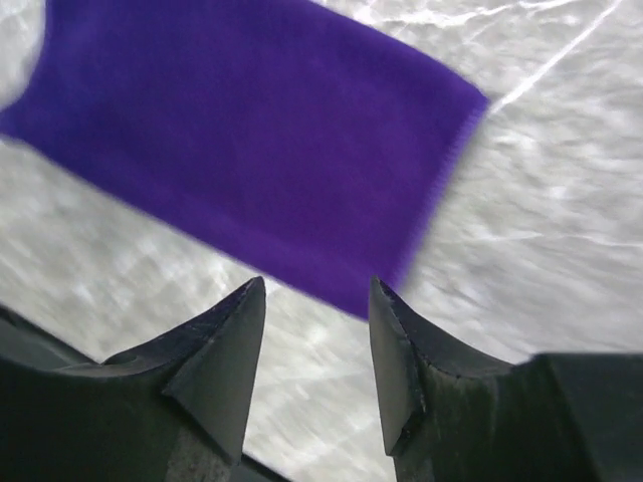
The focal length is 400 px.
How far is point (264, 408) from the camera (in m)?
0.312
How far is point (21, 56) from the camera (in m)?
0.295
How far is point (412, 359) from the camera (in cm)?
7.6
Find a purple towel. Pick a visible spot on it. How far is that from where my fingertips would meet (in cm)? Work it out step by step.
Where the fingertips would meet: at (315, 288), depth ≈ 14.9 cm
Purple towel: at (284, 133), depth ≈ 26.3 cm
Ahead = object depth − fingertip depth = 26.3 − 14.9 = 11.4 cm
Right of the fingertips ≈ -2.4 cm
Down from the fingertips ≈ -8.9 cm
Total distance = √(ahead² + right² + down²) = √(11.4² + (-2.4)² + (-8.9)²) = 14.7 cm
